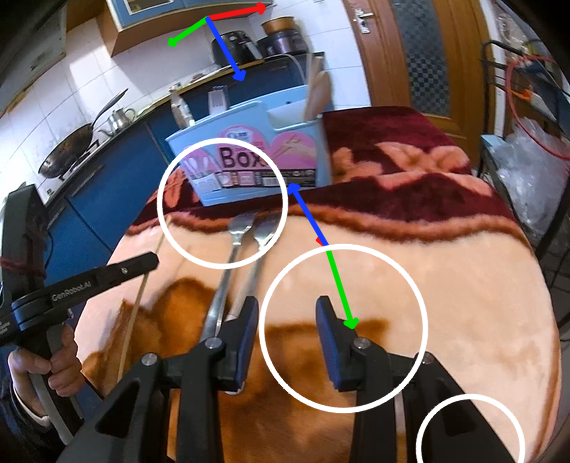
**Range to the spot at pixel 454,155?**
8.3 inches.

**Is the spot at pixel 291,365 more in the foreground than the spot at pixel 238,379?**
Nope.

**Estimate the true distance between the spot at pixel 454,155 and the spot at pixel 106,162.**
Roughly 35.2 inches.

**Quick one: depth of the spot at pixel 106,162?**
It's roughly 19.9 inches from the lens.

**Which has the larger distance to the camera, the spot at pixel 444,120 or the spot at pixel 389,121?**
The farther one is the spot at pixel 444,120.

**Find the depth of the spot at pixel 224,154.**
About 8.9 inches from the camera.

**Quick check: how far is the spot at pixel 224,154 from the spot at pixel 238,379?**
Close to 9.0 inches.

